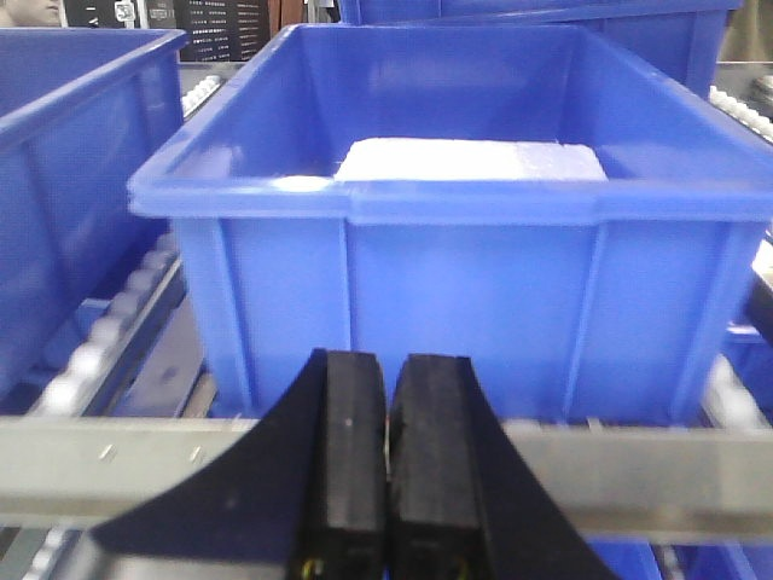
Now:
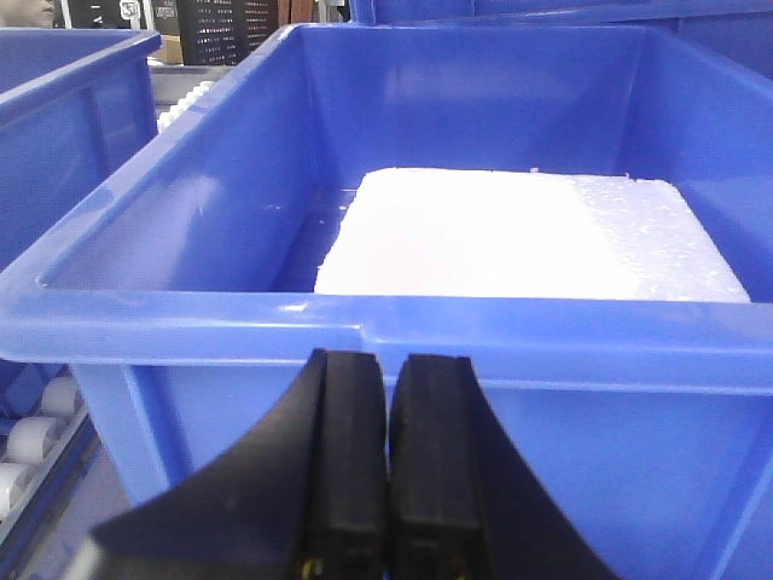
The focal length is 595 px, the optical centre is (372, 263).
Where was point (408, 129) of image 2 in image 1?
[389, 110]
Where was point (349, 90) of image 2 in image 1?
[340, 78]
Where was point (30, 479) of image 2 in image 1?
[115, 349]
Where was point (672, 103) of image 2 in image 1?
[592, 85]
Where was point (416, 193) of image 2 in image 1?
[392, 155]
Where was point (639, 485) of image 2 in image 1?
[516, 302]
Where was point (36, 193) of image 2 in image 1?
[103, 153]
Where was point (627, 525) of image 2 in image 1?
[513, 333]
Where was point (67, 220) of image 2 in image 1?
[166, 146]
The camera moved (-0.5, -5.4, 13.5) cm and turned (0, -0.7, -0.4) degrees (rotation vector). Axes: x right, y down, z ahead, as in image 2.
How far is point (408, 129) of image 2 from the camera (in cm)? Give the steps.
Match in image 1: (389, 110)
Lens distortion: small
Corrected for the turn = (389, 110) rotated by (0, 0.7, 0.4) degrees = (397, 110)
Disparity in y = 110 - 129 = -19 px
Pixels from centre = 110 - 263 = -153 px
Depth = (focal length × move down - pixels from centre × move ahead) / disparity = (595 × (-5.4) - (-153) × 13.5) / (-19) = (-3213 - (-2065.5)) / (-19) = -1147.5 / (-19) = 60.4 cm
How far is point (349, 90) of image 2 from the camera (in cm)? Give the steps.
Match in image 1: (340, 78)
Lens distortion: small
Corrected for the turn = (340, 78) rotated by (0, 0.7, 0.4) degrees = (349, 78)
Disparity in y = 78 - 90 = -12 px
Pixels from centre = 78 - 263 = -185 px
Depth = (focal length × move down - pixels from centre × move ahead) / disparity = (595 × (-5.4) - (-185) × 13.5) / (-12) = (-3213 - (-2497.5)) / (-12) = -715.5 / (-12) = 59.6 cm
